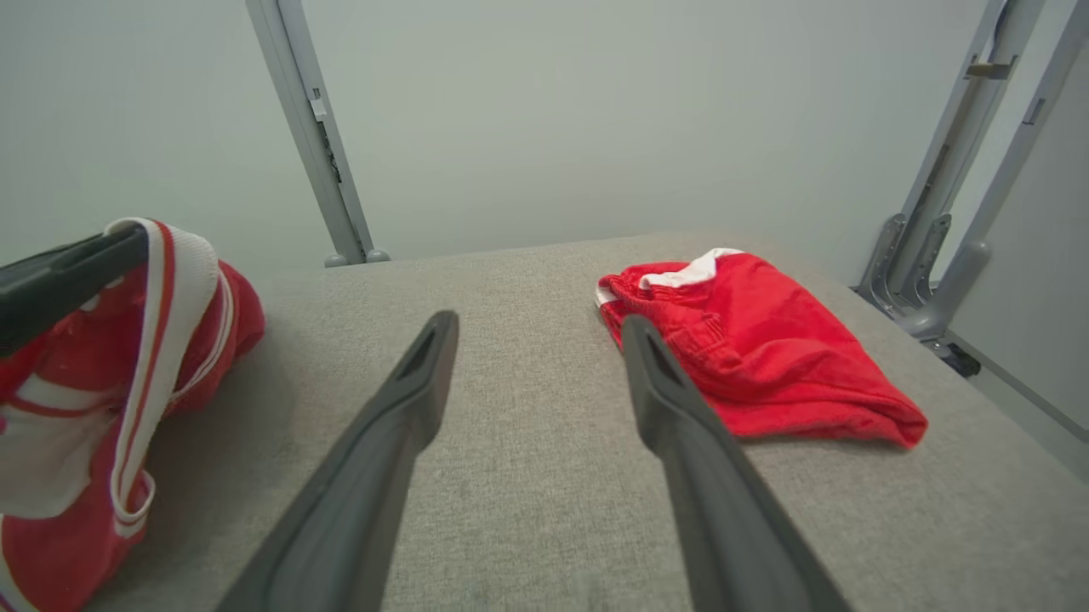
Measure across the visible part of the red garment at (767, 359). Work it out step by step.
Actual size ~ 17.4 cm
Endpoints: (644, 264), (868, 438)
Size in pixels = sqrt((868 - 644)**2 + (438 - 264)**2) = 284 px
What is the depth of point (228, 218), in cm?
64.9
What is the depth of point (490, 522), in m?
0.199
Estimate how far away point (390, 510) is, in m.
0.066
